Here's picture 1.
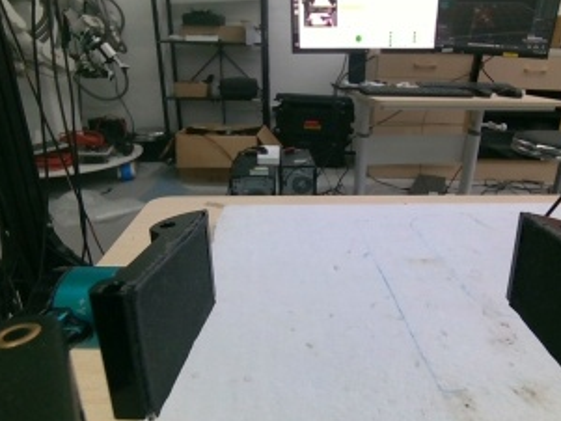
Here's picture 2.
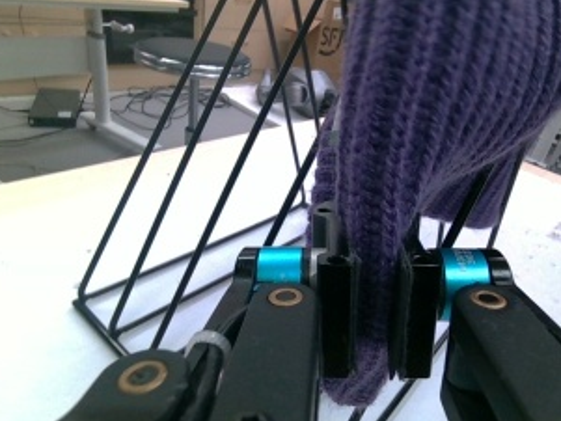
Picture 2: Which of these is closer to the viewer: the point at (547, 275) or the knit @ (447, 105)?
knit @ (447, 105)
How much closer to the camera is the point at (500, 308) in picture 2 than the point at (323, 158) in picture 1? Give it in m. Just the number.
2.77
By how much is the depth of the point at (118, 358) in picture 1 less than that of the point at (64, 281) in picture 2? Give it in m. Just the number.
0.18
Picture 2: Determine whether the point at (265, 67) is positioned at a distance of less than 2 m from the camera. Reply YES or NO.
NO
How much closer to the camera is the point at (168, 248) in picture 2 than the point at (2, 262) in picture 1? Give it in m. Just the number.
0.67
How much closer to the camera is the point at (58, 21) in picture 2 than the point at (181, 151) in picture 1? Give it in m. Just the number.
0.63
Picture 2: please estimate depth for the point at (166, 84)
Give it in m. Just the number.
2.69
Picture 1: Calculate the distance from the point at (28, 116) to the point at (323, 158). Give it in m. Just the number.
1.80
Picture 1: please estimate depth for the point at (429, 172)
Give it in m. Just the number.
2.60
